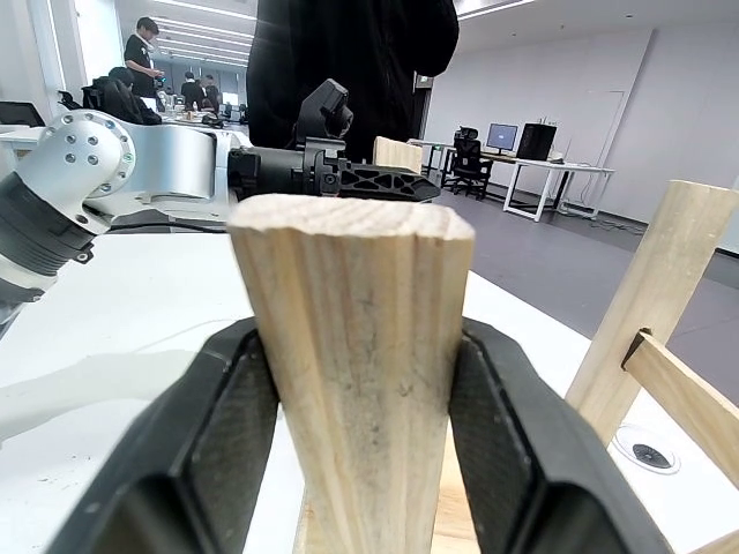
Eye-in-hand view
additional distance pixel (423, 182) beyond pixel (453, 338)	162 mm
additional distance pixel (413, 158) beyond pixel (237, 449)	194 mm
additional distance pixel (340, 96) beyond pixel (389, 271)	181 mm
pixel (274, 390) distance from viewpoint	81 mm
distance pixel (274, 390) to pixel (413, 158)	224 mm
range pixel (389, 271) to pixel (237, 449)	43 mm
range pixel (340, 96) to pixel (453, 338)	232 mm
